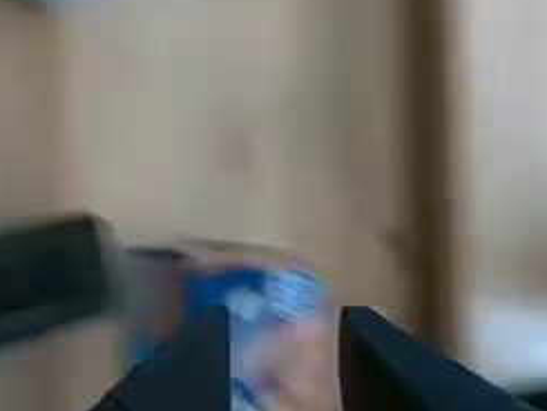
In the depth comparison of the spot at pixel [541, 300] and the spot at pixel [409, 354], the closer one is the spot at pixel [409, 354].
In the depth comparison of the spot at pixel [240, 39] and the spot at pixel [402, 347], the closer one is the spot at pixel [402, 347].
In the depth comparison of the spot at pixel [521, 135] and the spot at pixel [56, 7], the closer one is the spot at pixel [56, 7].
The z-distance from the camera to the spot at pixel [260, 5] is 0.335 m.
